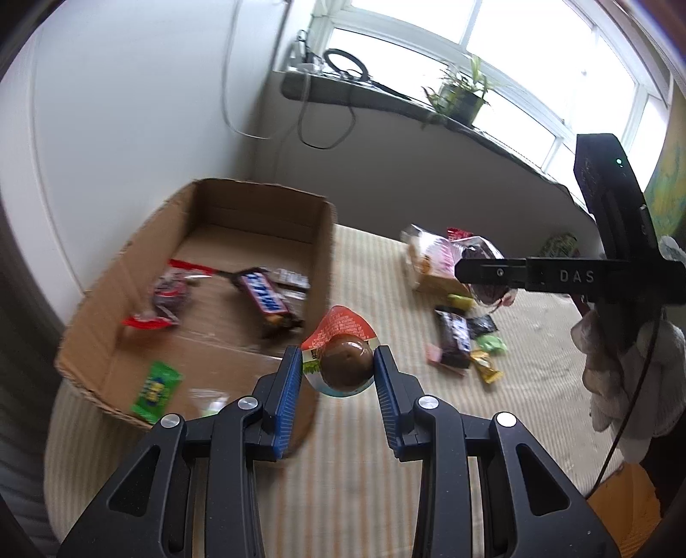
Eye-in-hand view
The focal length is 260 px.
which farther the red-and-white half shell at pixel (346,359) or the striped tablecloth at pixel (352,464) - The striped tablecloth
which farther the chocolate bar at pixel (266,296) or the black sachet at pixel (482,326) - The black sachet
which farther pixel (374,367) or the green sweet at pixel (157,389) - The green sweet at pixel (157,389)
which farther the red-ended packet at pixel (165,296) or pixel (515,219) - Pixel (515,219)
